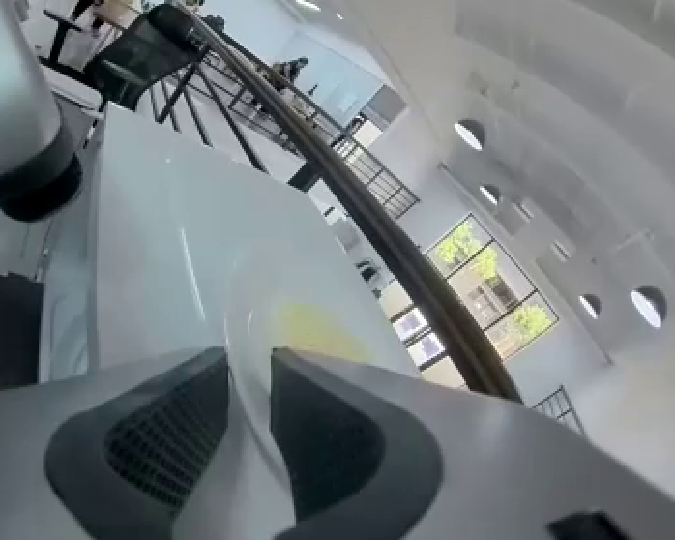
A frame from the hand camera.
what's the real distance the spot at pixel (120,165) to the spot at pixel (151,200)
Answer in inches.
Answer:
~1.3 inches.
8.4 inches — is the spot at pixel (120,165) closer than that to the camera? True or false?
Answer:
True.
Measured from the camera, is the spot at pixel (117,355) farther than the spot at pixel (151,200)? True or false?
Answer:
False.
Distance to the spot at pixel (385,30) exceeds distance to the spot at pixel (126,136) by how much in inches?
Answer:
~131.3 inches.
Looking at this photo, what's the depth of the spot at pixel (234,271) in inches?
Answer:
~6.6 inches.
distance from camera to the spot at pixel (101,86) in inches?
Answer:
~42.1 inches.
